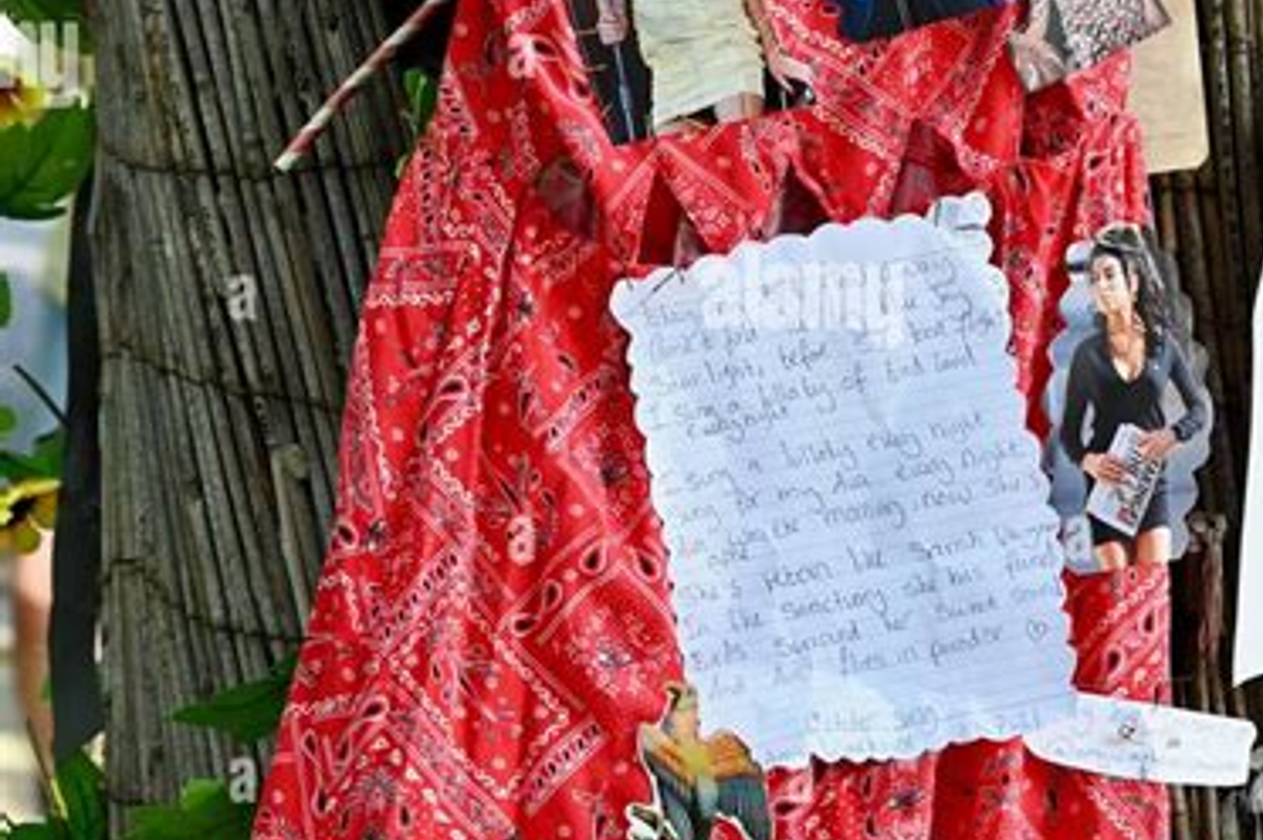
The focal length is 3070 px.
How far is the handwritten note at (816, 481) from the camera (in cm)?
196.5
